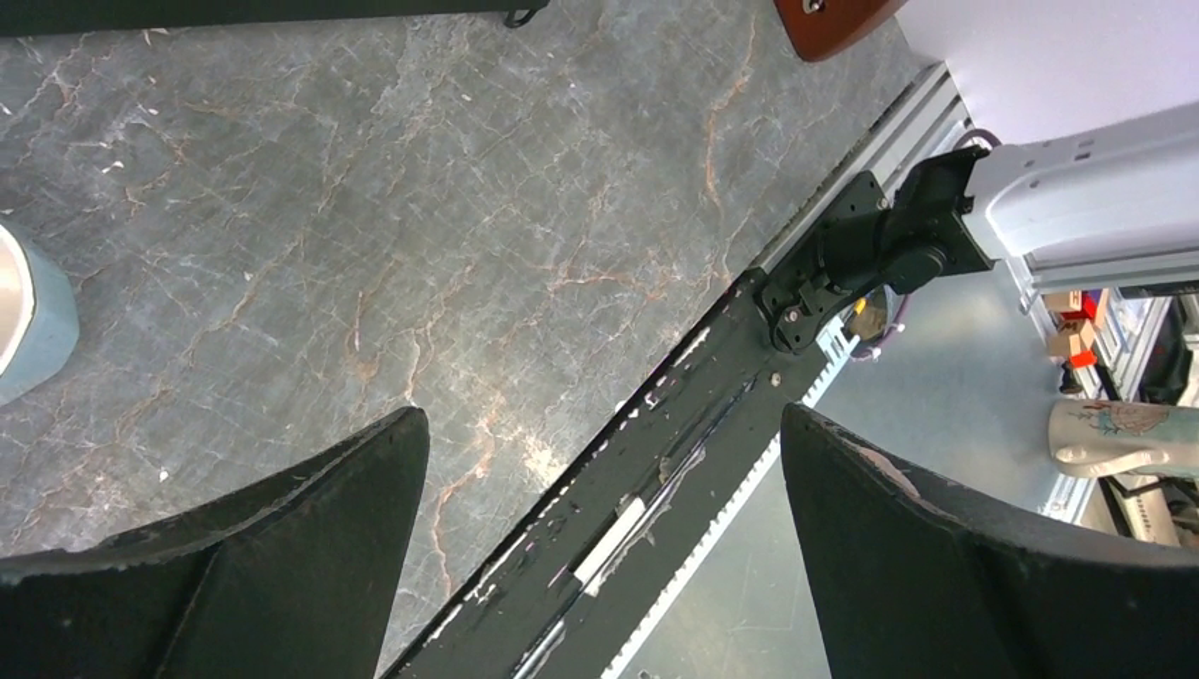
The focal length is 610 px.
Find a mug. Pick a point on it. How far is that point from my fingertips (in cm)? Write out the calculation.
Where the fingertips would meet: pixel (600, 418), depth ≈ 14.9 cm
Mug: pixel (1113, 437), depth ≈ 69.0 cm
Forward = object depth - fingertip depth = 69.0 - 14.9 = 54.1 cm
Right of the fingertips ≈ 57.8 cm
Down from the fingertips ≈ 9.1 cm
Total distance = √(forward² + right² + down²) = √(54.1² + 57.8² + 9.1²) = 79.7 cm
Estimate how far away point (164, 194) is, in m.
0.301
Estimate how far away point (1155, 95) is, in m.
0.573
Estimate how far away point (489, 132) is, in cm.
39.2
